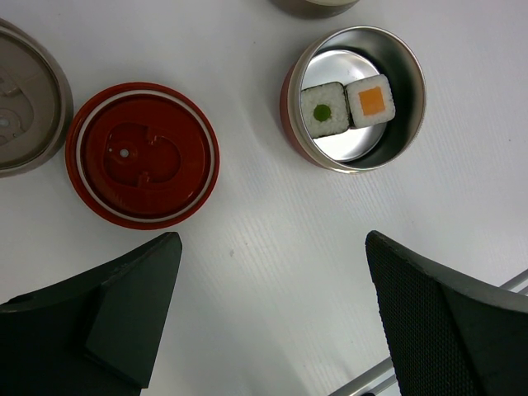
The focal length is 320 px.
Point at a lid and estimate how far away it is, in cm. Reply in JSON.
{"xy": [143, 154], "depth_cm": 26.6}
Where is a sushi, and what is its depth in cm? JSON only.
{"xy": [323, 102], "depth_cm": 25.9}
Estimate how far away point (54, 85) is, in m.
0.24
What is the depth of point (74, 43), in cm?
24.7
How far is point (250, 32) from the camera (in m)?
0.27
